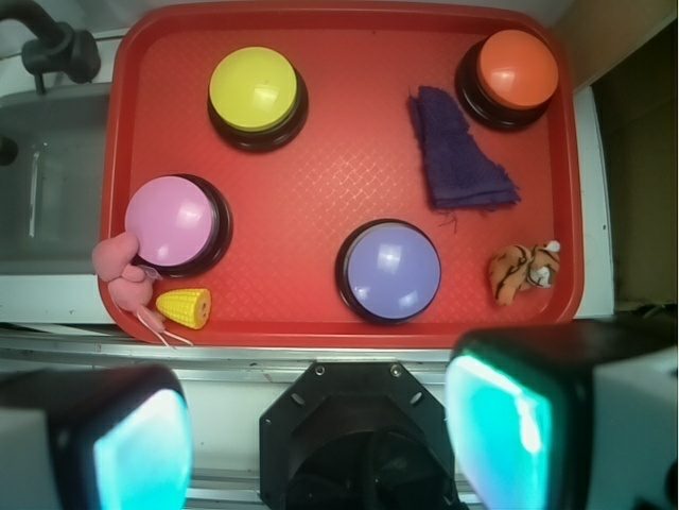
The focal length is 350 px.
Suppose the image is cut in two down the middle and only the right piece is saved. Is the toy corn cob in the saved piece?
no
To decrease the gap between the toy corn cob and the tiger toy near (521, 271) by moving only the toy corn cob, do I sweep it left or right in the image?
right
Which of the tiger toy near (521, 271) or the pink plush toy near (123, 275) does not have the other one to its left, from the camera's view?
the pink plush toy
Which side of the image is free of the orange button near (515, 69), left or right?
left
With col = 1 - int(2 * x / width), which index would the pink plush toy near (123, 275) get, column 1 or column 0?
column 1
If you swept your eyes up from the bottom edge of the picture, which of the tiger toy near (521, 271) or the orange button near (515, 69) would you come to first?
the tiger toy
